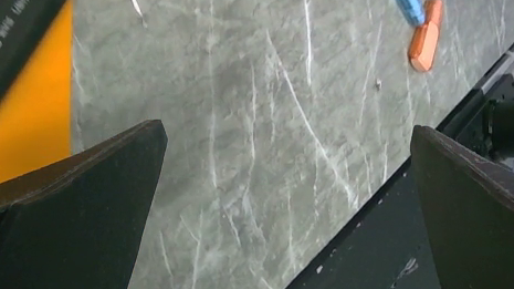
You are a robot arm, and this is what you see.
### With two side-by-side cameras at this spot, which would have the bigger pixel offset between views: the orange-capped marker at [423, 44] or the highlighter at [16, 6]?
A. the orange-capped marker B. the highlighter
B

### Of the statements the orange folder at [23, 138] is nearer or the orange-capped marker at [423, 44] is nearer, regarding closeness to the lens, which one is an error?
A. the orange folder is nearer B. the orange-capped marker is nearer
B

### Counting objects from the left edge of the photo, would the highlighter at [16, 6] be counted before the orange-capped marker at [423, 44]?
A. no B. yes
B

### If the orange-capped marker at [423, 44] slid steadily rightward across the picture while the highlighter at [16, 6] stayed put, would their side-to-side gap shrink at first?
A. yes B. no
B

